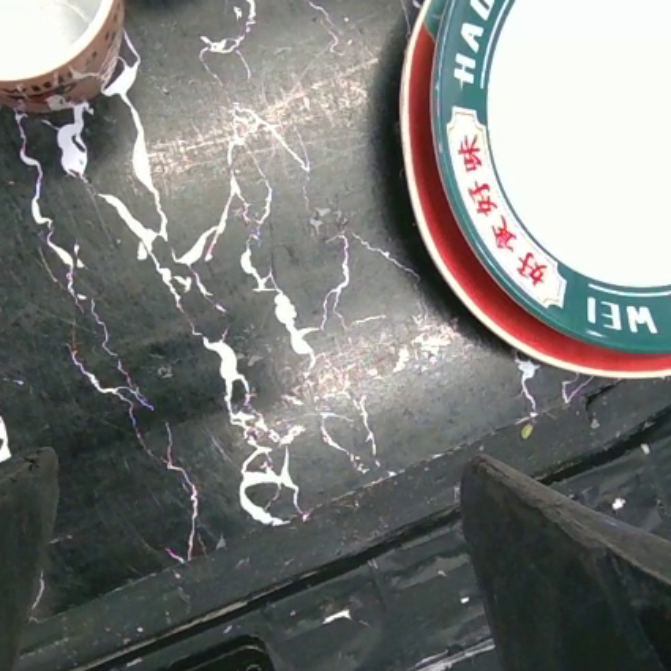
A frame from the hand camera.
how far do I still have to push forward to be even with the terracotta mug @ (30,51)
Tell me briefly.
About 4.5 in along the axis.
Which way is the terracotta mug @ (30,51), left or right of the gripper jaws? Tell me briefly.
My answer: left.
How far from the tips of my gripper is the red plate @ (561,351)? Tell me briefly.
The fingertips are 7.6 in from the red plate.
